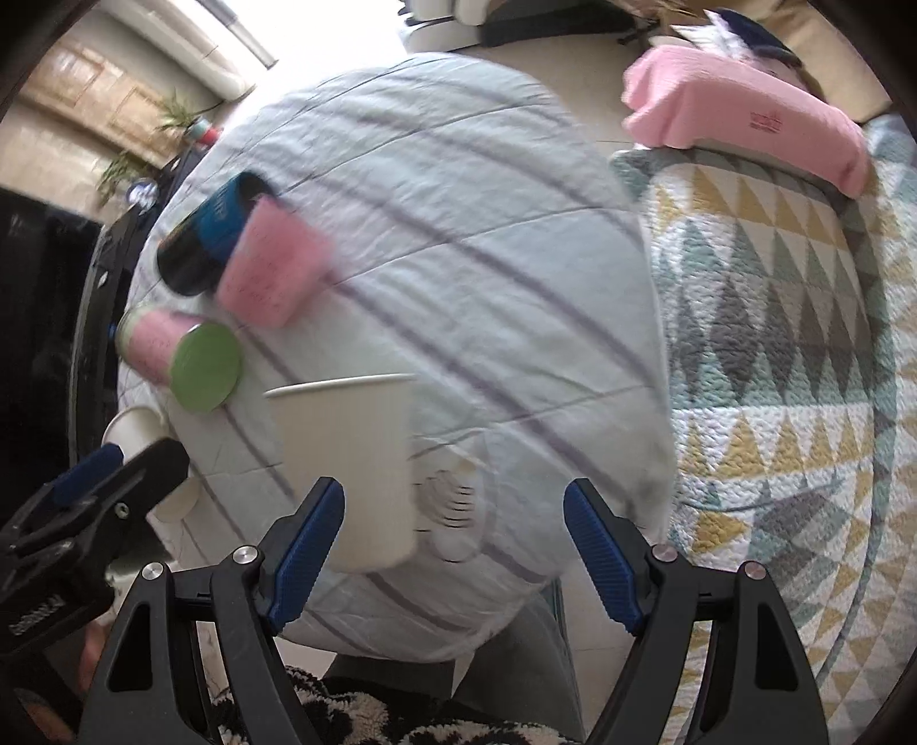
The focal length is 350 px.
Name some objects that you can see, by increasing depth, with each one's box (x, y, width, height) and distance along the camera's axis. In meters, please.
1. white paper cup: [265, 374, 152, 199]; 0.144 m
2. pink cup: [216, 197, 115, 131]; 0.175 m
3. pink canister with green lid: [115, 305, 127, 107]; 0.193 m
4. dark blue canister: [157, 171, 118, 125]; 0.200 m

